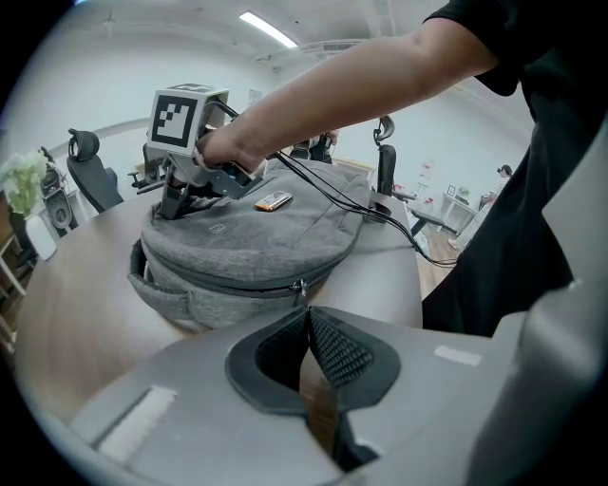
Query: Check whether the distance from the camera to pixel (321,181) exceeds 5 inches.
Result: yes
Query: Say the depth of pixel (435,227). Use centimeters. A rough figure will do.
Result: 239 centimeters
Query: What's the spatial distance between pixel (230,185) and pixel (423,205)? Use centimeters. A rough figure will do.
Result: 319 centimeters
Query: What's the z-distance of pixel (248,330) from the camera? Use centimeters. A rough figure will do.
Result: 6 centimeters
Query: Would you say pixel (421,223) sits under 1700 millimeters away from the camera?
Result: yes
